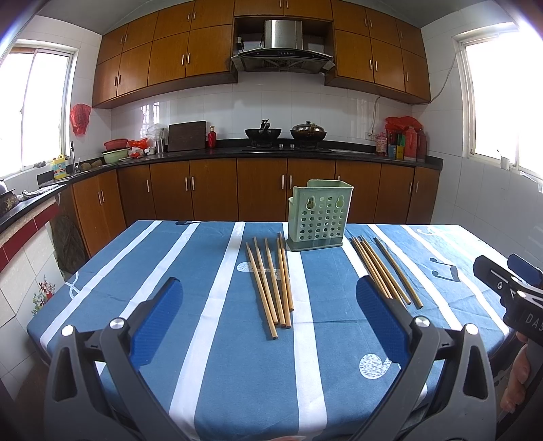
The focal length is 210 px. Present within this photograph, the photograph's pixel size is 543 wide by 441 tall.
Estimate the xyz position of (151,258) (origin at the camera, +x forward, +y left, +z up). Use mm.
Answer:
(397, 260, -81)

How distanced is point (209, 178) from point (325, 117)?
1.309 metres

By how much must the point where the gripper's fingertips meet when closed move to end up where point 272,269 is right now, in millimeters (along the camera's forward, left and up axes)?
(249, -2, -54)

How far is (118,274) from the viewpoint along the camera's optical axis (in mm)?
328

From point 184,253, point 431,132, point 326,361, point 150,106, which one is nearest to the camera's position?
point 326,361

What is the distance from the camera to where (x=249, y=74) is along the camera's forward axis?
5.640 feet

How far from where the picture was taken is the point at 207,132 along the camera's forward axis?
1.936 m

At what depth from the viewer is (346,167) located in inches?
60.18

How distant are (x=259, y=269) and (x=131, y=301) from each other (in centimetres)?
24.3

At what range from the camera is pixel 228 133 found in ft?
6.385

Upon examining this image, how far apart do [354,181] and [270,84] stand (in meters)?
1.267

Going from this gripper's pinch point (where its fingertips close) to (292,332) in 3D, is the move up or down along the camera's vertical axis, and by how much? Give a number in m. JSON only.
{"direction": "down", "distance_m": 0.113}

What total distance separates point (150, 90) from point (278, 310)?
223.2cm

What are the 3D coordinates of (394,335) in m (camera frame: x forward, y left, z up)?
(0.064, -0.050, -0.046)

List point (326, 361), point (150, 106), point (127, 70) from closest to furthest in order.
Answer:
point (326, 361), point (127, 70), point (150, 106)

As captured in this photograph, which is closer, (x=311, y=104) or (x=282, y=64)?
(x=282, y=64)

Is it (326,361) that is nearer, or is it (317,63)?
(326,361)

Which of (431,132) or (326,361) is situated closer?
(326,361)

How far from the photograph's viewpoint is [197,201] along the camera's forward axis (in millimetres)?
1618

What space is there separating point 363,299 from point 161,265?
393 millimetres

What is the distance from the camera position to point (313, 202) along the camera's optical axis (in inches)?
16.27

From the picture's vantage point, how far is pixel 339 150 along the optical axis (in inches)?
77.51

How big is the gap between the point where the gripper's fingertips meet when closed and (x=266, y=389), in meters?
0.151

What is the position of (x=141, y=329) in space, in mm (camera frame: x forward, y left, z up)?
(62, 51, -43)

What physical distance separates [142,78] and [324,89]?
5.981 feet

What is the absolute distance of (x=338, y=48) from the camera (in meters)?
1.302

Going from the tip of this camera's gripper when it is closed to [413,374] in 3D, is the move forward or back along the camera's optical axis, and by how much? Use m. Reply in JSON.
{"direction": "back", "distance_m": 0.091}
